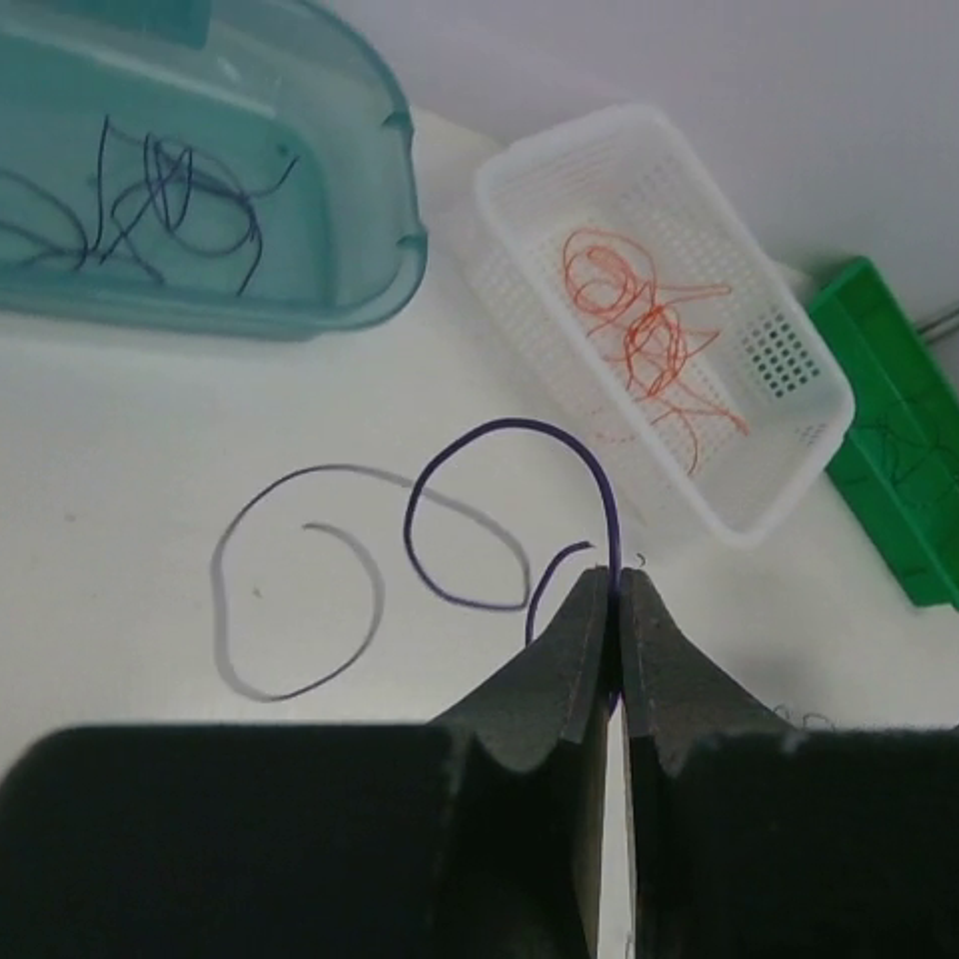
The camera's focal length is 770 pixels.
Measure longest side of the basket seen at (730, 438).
357 mm.
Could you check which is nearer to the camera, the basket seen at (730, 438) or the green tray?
The basket.
